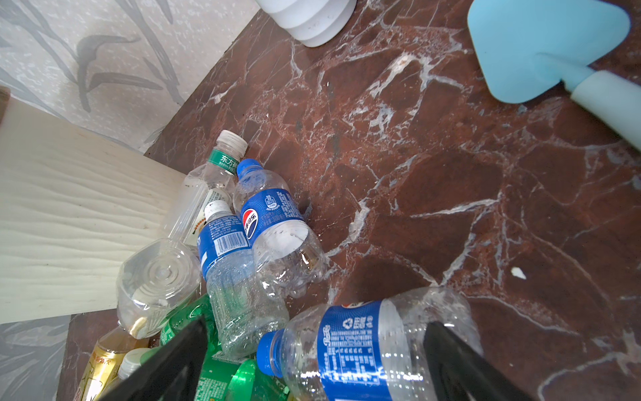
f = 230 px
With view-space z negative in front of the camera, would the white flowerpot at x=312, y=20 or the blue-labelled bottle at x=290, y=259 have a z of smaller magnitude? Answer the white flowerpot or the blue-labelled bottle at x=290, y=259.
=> The blue-labelled bottle
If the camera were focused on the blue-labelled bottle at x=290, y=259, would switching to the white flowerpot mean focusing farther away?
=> Yes
